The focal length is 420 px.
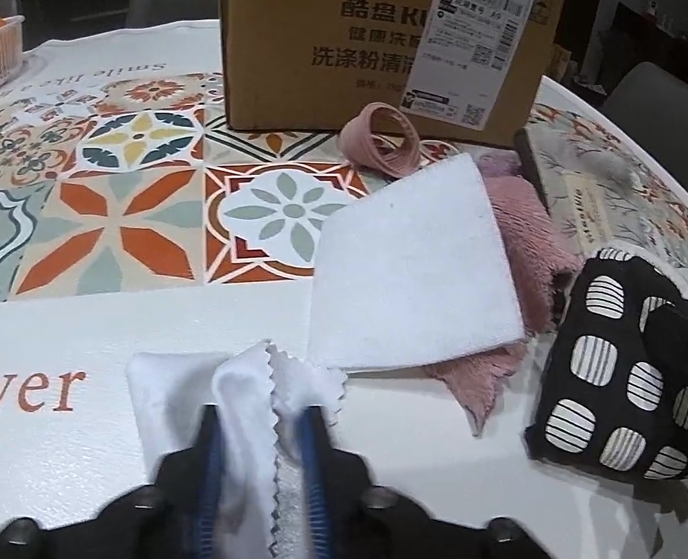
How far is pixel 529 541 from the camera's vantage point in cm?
6.5

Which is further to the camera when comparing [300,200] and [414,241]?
[300,200]

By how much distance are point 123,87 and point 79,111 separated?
0.058 metres

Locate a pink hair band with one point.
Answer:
[381,141]

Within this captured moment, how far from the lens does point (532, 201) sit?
151 millimetres

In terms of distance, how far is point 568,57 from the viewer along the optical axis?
6.581 ft

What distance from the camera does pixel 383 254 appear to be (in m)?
0.164

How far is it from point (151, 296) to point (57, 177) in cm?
12.9

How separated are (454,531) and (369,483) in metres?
0.023

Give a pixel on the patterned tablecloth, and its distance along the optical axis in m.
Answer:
(27, 230), 0.172 m

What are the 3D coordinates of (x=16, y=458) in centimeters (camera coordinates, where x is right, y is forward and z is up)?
(-10.5, 9.7, -5.8)

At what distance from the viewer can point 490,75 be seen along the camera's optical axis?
0.876 ft

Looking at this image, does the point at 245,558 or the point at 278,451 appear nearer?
the point at 245,558

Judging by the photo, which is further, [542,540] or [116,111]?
[116,111]

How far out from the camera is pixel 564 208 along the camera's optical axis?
184mm

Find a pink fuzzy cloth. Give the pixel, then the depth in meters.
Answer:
[528,230], 0.142 meters

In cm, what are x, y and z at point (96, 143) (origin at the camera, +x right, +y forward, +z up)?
(-16.4, 24.3, 9.8)

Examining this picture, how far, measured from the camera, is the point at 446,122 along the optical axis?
29.2 cm

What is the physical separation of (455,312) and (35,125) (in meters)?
0.337

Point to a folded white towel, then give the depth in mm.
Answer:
(411, 271), 155 mm

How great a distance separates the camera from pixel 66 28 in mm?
2281
